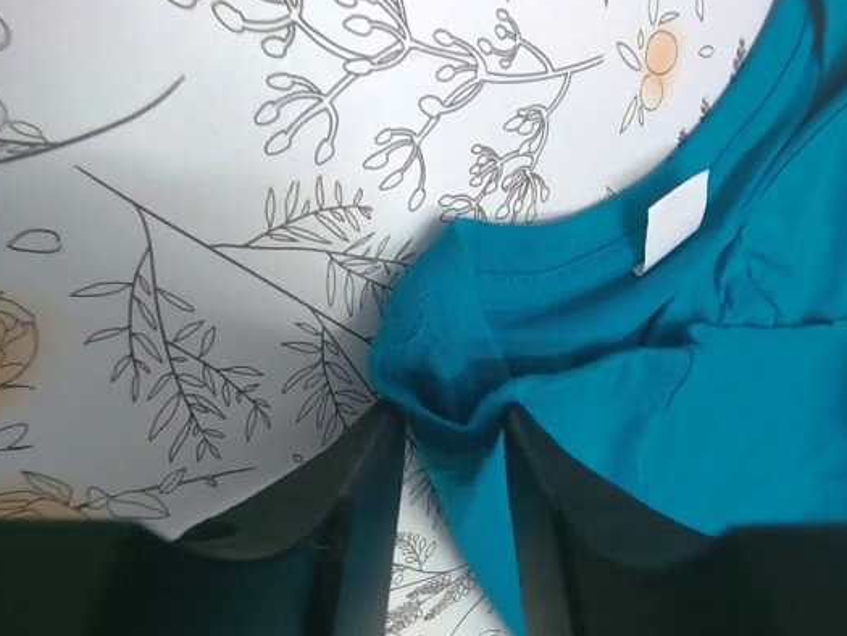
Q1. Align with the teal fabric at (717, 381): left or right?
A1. Right

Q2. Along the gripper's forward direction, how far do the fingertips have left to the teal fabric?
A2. About 0.046 m

